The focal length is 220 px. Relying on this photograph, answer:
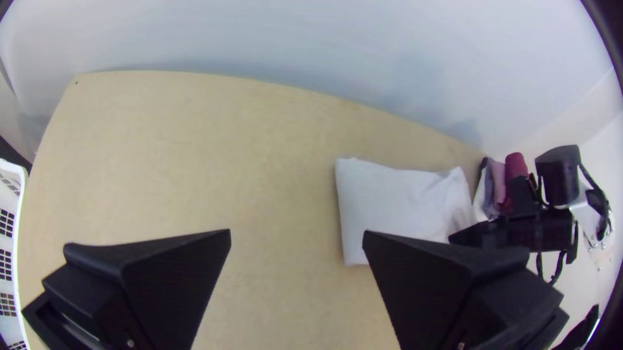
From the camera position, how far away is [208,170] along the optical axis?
281mm

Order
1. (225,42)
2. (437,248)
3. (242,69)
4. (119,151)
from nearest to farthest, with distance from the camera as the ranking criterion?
(437,248) → (119,151) → (225,42) → (242,69)

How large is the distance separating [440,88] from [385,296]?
50.7 centimetres

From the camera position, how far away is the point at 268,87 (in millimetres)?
363

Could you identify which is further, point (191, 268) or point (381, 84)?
point (381, 84)

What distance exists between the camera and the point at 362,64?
0.365 meters

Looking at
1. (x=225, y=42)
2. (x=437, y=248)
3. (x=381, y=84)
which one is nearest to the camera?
(x=437, y=248)

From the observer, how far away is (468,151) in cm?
50.3

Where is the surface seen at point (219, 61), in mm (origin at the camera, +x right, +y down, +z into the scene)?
(-135, -207, 340)

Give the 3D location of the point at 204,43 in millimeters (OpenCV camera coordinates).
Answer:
(-152, -226, 298)

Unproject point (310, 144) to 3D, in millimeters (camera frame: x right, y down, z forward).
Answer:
(23, -54, 343)

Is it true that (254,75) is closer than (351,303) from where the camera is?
No

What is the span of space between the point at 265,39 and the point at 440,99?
0.427 meters

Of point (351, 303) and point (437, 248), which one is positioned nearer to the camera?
point (437, 248)

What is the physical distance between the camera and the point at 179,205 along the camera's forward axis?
0.832ft

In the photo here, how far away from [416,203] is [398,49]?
0.272 m

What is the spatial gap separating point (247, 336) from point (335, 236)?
7.01 inches

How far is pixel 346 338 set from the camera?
248 millimetres

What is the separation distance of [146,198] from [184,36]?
0.852ft

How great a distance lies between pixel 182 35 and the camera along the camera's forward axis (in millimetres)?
274

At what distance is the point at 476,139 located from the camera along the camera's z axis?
0.593 m

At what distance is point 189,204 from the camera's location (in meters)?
0.258

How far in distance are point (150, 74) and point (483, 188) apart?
766 millimetres
